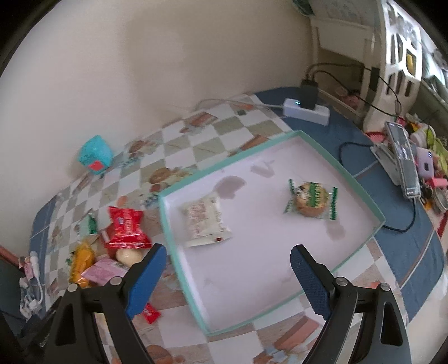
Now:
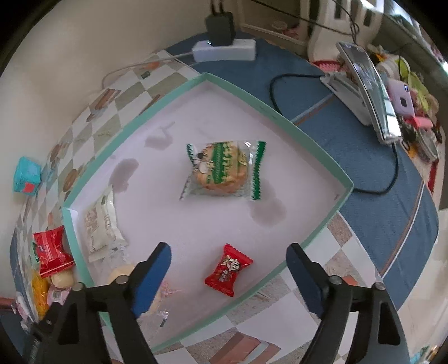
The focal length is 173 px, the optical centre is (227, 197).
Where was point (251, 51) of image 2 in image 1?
[326, 118]
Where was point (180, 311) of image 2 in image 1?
[264, 295]
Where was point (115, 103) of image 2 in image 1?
[214, 127]
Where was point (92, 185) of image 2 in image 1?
[195, 186]
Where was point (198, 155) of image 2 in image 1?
[299, 187]
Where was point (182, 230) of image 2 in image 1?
[279, 234]
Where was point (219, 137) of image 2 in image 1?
[308, 179]
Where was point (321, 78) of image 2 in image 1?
[371, 148]
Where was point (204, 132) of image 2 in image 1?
[297, 173]
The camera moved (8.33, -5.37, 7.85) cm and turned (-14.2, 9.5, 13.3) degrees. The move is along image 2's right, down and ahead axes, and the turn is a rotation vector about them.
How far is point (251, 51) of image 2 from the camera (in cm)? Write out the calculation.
Match in image 1: (326, 118)
Lens distortion: too large to triangulate
Estimated depth ≈ 22.1 cm
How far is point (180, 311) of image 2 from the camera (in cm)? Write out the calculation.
Match in image 1: (264, 295)
Lens distortion: too large to triangulate
Estimated depth ≈ 14.5 cm
